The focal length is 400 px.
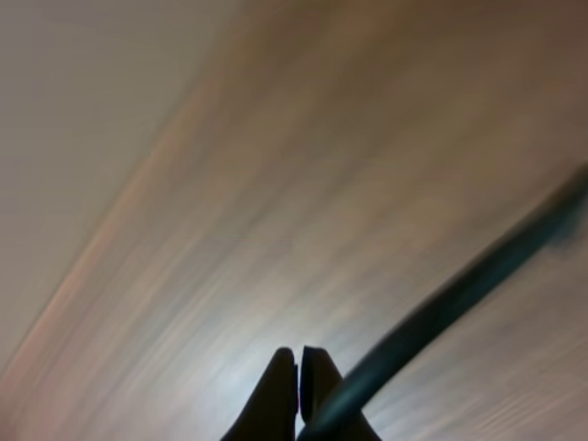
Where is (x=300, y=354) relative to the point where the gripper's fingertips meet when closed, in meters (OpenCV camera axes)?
(0.005, 0.105, 0.320)

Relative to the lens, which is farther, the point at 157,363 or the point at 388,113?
the point at 157,363

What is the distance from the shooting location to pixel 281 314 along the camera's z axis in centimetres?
43.3

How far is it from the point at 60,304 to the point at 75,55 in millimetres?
430

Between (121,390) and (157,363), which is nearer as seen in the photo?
(157,363)

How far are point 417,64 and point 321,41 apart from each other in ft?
0.392

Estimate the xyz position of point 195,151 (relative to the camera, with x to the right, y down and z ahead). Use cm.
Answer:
(-13.1, -9.3, 53.5)

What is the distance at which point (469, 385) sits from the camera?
0.323 m

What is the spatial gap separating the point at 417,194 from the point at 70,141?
43.3 centimetres

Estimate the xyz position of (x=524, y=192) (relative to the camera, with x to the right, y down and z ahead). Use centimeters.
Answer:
(18.7, -2.2, 31.5)

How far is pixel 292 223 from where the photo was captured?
43.8 cm

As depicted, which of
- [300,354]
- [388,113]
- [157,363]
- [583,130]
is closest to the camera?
[583,130]

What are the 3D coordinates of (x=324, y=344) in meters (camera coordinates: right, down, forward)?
(0.031, 0.125, 0.400)

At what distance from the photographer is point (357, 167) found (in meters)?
0.401

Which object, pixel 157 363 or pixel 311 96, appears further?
pixel 157 363

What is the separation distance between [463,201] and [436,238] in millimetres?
39

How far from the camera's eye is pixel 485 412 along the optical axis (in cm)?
31.4

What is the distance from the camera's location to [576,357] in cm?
28.5

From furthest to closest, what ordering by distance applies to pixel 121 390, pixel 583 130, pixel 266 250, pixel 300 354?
1. pixel 121 390
2. pixel 266 250
3. pixel 300 354
4. pixel 583 130

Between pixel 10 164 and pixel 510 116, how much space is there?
0.552 m

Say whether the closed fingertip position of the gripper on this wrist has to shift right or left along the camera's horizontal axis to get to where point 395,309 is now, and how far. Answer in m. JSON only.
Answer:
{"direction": "right", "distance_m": 0.091}

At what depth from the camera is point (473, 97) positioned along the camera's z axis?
34.5cm

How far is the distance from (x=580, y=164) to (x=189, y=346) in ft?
1.491

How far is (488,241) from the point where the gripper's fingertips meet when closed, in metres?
0.281

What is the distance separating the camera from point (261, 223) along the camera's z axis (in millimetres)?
461

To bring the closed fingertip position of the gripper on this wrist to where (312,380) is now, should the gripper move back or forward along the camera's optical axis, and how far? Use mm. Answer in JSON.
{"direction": "back", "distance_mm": 17}

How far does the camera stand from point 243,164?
19.13 inches
